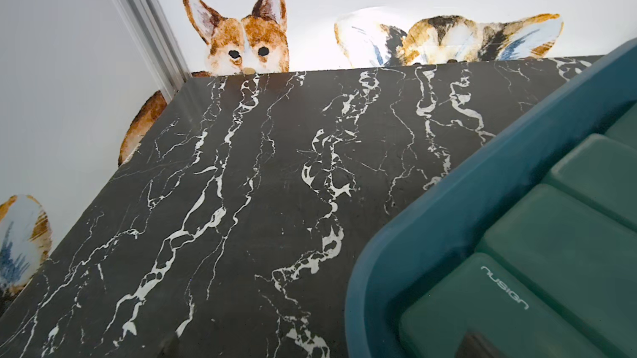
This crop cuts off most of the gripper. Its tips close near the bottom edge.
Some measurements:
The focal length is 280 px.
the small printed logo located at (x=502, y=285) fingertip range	0.114 m
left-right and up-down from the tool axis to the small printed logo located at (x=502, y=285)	right 0.097 m; down 0.027 m
